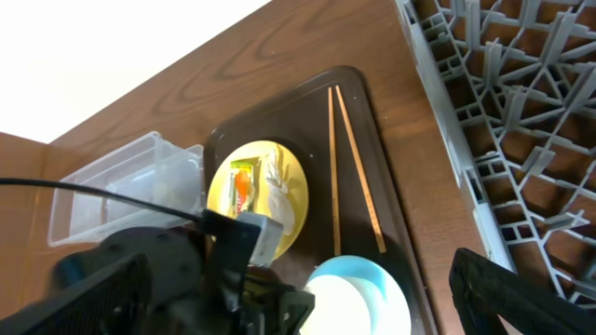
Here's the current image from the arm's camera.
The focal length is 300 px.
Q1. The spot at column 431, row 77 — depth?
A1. 282 mm

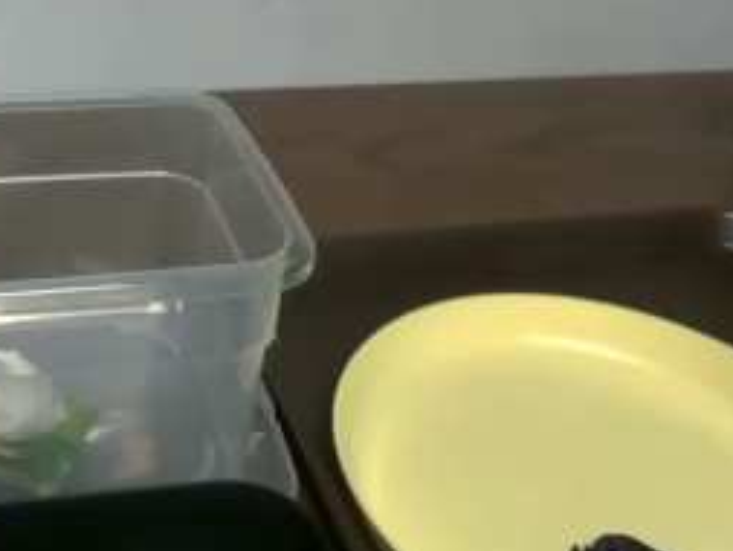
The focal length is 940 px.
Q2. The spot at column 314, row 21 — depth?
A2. 619 mm

